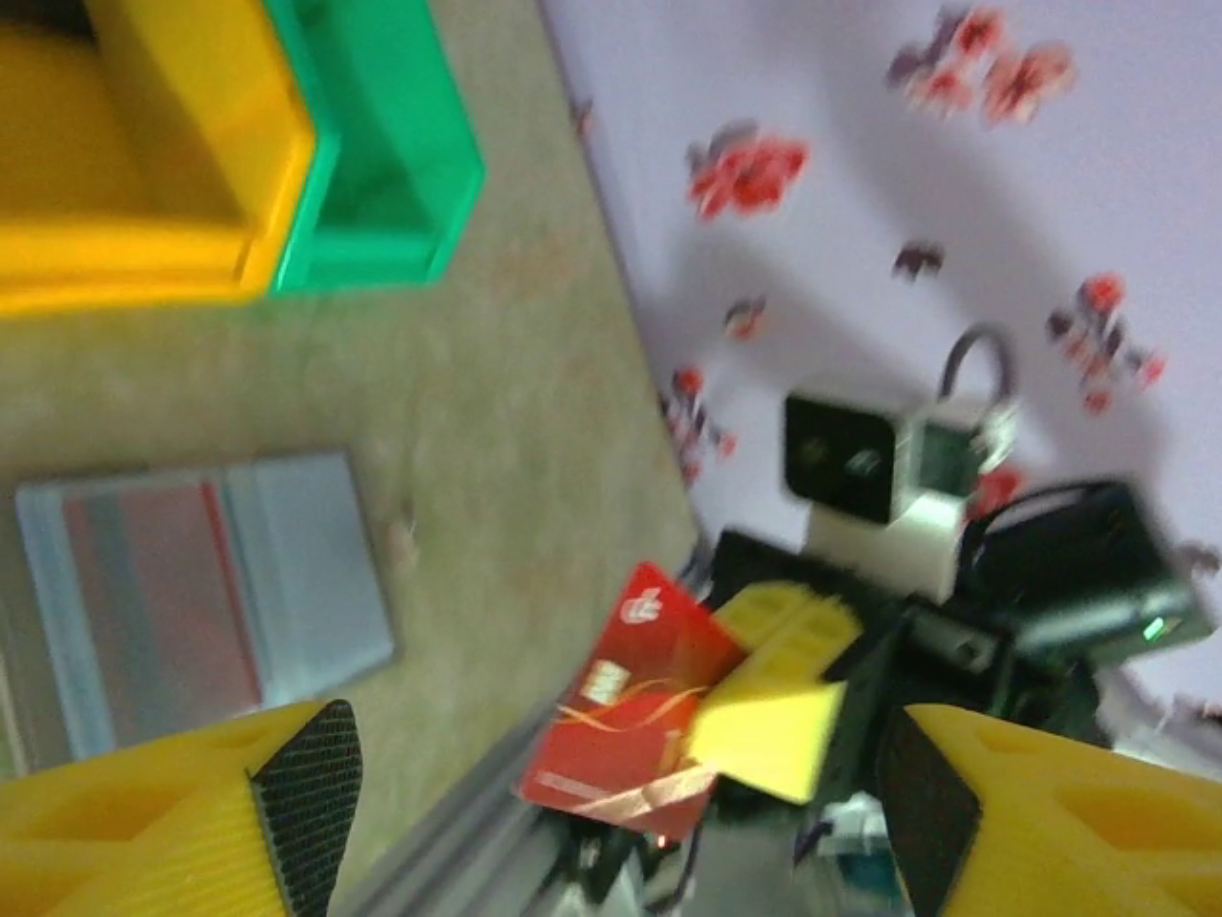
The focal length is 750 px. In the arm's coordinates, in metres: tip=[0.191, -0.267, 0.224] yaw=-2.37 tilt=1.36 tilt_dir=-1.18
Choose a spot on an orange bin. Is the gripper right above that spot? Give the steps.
Orange bin: at (159, 142)
Where the gripper would land: left of the image
Error right in the image ≈ -0.033 m (as if seen from straight overhead; perspective puts the point's pixel right of the landing spot)
Error up in the image ≈ 0.224 m
Image right, in the arm's axes = (cos(yaw), sin(yaw)) = (cos(-2.37), sin(-2.37)) = (-0.717, -0.697)
Image up, in the arm's axes = (-sin(yaw), cos(yaw)) = (0.697, -0.717)
Move = error right × image right + error up × image up = -0.033 × (-0.717, -0.697) + 0.224 × (0.697, -0.717) = (0.180, -0.138) m
Goal = tip + move = (0.191, -0.267) + (0.180, -0.138) = (0.371, -0.405) m
Distance to move = √(0.180² + (-0.138)²) = 0.227 m
Lined up (within 0.02 m)? 0.227 ≥ 0.02, so no
